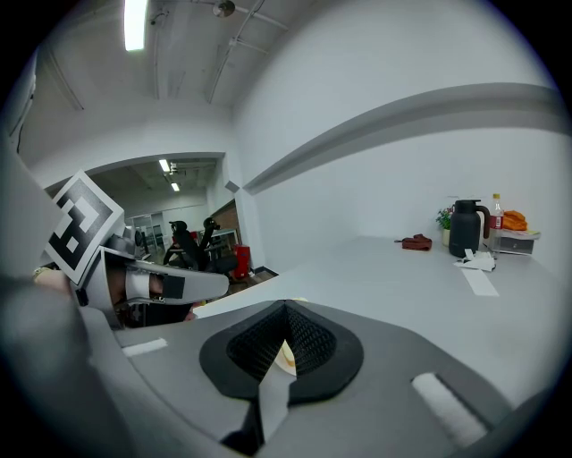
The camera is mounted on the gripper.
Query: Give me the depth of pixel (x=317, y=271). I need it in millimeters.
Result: 468 mm
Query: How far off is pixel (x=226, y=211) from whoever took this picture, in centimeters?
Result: 339.6 cm
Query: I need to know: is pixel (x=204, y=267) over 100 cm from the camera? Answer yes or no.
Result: Yes
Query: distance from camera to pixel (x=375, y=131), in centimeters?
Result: 61.3 cm
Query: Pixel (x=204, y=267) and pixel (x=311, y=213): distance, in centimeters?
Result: 145.7 cm
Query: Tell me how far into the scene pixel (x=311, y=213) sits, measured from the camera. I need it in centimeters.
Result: 117.8 cm
